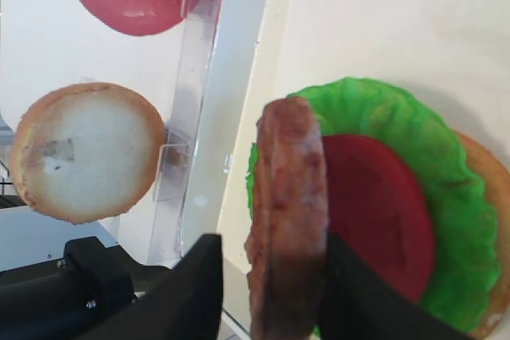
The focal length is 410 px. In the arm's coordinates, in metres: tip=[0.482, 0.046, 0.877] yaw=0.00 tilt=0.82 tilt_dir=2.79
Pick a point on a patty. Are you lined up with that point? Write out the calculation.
Patty: pixel (287, 233)
Where the gripper would land, going straight down: (364, 229)
Offset right in the image ≈ 0.011 m (measured in the arm's xy plane; from this camera angle, the point appears left of the landing spot)
Offset up in the image ≈ 0.011 m
Image right, in the arm's axes = (cos(yaw), sin(yaw)) = (cos(0.00), sin(0.00)) = (1.000, 0.000)
Image up, in the arm's axes = (-sin(yaw), cos(yaw)) = (0.000, 1.000)
Move = offset right × image right + offset up × image up = 0.011 × (1.000, 0.000) + 0.011 × (0.000, 1.000) = (0.011, 0.011) m
New position = tip + move = (0.482, 0.046) + (0.011, 0.011) = (0.493, 0.057) m
Length of the move = √(0.011² + 0.011²) = 0.016 m
Lined up (within 0.02 m)? 0.016 < 0.02, so yes
